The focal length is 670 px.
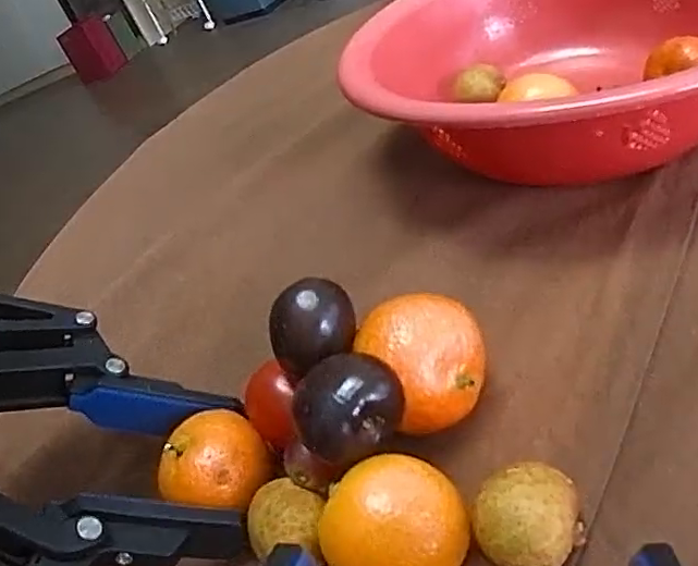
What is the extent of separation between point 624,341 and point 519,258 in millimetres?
56

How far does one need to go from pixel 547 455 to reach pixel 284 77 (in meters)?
0.36

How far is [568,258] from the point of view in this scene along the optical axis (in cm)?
22.2

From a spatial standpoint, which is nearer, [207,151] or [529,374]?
[529,374]

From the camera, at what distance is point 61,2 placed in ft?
9.90

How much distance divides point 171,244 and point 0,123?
381.3 cm

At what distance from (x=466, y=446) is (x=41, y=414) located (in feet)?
0.69

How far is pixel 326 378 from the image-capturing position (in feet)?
0.53

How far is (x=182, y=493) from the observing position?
0.611 ft

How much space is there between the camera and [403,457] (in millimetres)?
157

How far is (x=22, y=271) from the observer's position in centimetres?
169.9

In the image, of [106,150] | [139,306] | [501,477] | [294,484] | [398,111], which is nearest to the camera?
[501,477]

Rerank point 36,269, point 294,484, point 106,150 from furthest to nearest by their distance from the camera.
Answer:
point 106,150 → point 36,269 → point 294,484

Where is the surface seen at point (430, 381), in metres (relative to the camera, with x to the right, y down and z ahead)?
(0.021, 0.025, 0.170)

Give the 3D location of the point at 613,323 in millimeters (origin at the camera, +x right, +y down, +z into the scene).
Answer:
(81, 11, 195)

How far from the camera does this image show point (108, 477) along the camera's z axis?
0.24 m

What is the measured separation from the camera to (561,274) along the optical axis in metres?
0.22

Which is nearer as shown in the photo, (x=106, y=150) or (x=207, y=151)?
(x=207, y=151)

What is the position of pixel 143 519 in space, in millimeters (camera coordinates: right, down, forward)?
(-58, 62, 168)

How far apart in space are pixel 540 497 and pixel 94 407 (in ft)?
0.47

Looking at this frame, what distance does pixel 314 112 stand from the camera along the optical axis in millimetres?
396

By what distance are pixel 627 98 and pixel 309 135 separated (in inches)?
8.58
